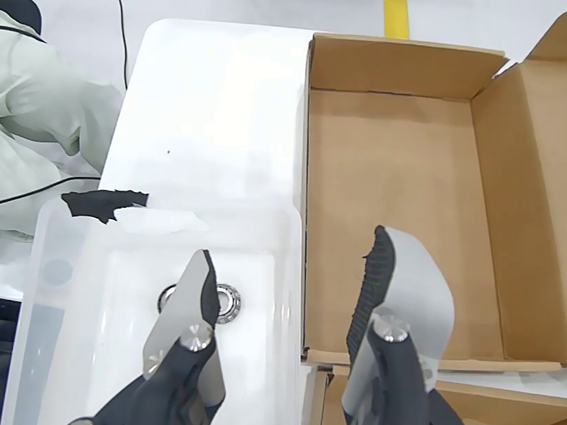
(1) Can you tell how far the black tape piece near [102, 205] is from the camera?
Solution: The camera is 24.8 cm from the black tape piece near [102, 205].
